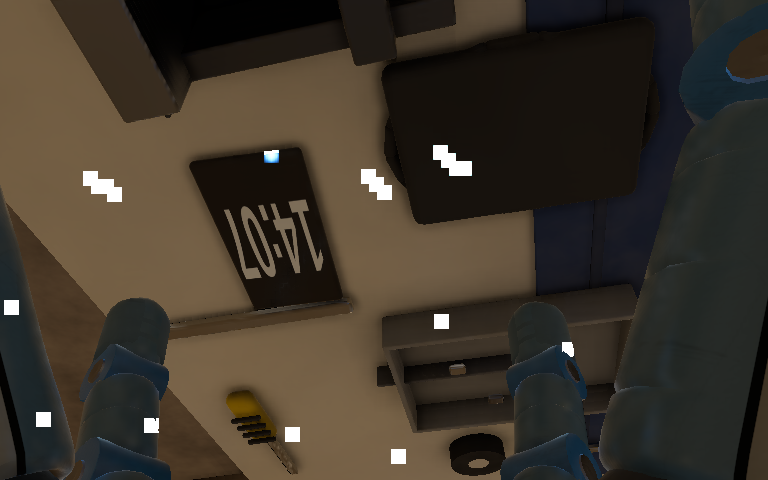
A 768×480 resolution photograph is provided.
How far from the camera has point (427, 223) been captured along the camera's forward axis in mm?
430

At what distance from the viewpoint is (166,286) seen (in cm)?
49.4

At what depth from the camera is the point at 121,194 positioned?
0.423m

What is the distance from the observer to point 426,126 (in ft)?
1.213

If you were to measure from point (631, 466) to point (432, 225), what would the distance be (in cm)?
40.8

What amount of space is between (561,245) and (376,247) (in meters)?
0.150

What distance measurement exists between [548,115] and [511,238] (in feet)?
0.427

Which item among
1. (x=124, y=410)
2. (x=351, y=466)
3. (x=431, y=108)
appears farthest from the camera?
(x=351, y=466)

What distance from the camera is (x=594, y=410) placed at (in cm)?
58.8

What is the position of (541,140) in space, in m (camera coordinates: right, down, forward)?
(0.102, -0.064, 0.376)

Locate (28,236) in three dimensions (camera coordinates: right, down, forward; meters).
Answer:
(-0.884, -0.009, 1.444)

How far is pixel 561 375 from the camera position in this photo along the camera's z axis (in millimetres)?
154

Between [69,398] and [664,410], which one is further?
[69,398]

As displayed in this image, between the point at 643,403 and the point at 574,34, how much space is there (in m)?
0.324

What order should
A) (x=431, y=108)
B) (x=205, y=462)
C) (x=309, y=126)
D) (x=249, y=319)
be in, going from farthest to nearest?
(x=205, y=462) → (x=249, y=319) → (x=309, y=126) → (x=431, y=108)

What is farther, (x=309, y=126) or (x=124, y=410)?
(x=309, y=126)

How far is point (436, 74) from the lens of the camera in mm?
345

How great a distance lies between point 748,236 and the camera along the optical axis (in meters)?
0.051

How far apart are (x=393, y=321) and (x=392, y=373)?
50mm

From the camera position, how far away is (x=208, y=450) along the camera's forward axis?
7.390 feet

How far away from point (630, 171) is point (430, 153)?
0.449ft

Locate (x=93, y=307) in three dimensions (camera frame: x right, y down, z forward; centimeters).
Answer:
(-82.0, 19.1, 164.0)

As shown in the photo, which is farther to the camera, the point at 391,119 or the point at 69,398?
the point at 69,398
